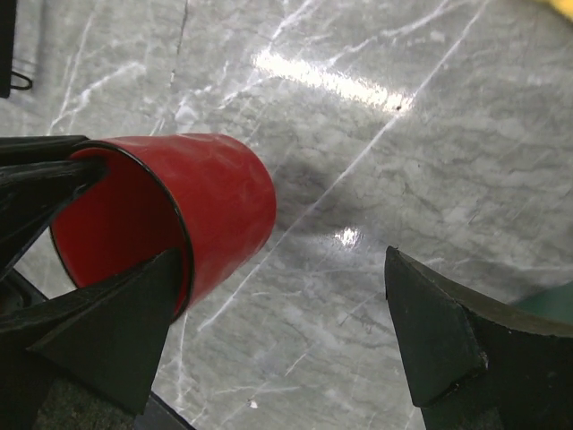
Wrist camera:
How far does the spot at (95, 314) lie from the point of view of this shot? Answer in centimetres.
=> 8.6
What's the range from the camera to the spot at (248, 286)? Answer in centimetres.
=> 29.3
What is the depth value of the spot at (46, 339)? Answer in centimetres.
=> 6.9
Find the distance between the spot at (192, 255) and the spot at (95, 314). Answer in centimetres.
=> 5.4
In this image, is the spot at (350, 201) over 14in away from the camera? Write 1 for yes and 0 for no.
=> 0
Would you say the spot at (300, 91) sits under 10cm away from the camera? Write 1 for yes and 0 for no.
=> 0
